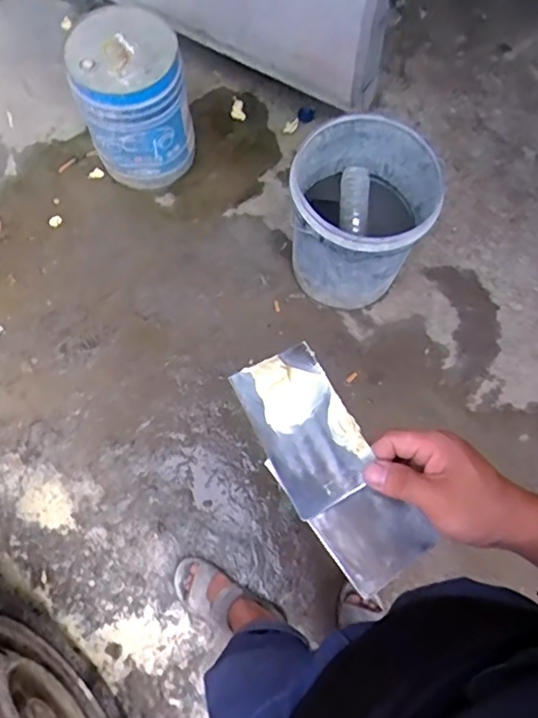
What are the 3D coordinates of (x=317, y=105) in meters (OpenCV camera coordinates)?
(0.142, -0.751, 1.660)

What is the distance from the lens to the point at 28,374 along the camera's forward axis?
141.0 cm

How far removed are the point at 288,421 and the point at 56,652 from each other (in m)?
0.901

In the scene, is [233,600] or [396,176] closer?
[233,600]

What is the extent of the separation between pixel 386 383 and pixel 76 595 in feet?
2.856

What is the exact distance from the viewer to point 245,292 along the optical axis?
1.500 meters

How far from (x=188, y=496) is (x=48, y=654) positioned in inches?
16.19

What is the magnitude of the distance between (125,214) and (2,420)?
0.643 meters

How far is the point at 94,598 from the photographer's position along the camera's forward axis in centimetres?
123.0

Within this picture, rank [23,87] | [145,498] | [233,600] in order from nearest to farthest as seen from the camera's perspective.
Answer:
[233,600] → [145,498] → [23,87]

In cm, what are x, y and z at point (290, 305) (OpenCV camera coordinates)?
(5.6, -14.2, 149.6)

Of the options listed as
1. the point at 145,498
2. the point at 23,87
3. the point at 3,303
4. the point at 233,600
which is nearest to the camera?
the point at 233,600

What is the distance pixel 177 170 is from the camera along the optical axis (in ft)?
5.146

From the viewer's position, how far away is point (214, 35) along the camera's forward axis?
1.476 metres

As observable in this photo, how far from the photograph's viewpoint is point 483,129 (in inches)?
72.18

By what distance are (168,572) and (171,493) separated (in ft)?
0.561

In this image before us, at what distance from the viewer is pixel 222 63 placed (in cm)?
174.1

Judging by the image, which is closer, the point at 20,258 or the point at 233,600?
the point at 233,600

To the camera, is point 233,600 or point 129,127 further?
point 129,127

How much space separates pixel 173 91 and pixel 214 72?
53.4 centimetres

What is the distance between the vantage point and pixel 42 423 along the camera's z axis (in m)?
1.368

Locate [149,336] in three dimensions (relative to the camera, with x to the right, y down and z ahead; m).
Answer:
(-0.311, -0.057, 1.455)

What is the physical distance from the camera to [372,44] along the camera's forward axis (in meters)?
1.258
